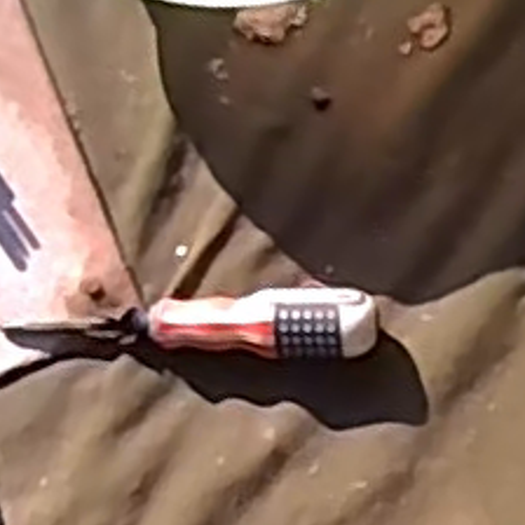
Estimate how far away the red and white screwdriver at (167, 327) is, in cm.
66.6
